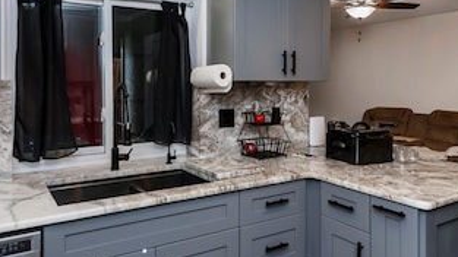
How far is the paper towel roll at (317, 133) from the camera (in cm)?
290.4
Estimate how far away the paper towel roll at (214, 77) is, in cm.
224.6
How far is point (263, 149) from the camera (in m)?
2.660
